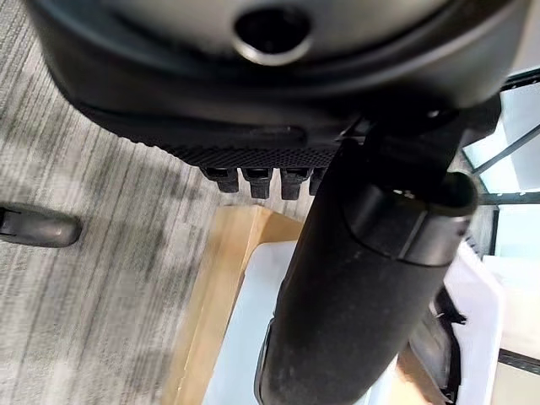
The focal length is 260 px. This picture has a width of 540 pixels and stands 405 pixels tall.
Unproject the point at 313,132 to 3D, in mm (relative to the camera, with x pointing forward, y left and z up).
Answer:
(63, -8, 20)

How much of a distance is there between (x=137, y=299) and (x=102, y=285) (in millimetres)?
68

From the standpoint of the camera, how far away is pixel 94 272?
0.456 m

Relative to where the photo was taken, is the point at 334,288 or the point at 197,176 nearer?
the point at 334,288

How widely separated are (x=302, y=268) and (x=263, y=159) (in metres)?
0.049

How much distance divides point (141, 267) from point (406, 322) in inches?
21.08

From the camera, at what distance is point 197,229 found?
0.557 metres

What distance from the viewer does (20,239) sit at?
14.89 inches

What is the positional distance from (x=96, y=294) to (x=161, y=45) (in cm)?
55.3

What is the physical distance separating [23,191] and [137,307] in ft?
0.898

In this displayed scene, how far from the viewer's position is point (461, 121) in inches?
2.09

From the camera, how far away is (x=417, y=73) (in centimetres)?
4.5

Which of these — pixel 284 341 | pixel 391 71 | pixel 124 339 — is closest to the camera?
pixel 391 71

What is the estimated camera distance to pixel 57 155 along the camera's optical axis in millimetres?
425

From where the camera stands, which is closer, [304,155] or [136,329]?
[304,155]

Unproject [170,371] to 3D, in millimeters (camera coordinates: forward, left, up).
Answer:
(531, 235, -334)

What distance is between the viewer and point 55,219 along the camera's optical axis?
409mm

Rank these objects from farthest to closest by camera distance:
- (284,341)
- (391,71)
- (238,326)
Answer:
(238,326)
(284,341)
(391,71)

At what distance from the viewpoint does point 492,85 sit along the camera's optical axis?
0.048m

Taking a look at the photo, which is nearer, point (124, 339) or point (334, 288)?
point (334, 288)

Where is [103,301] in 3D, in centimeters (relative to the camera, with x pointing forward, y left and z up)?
(46.5, 32.9, -16.3)

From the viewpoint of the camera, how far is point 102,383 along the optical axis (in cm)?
46.7

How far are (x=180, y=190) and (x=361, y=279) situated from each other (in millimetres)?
531
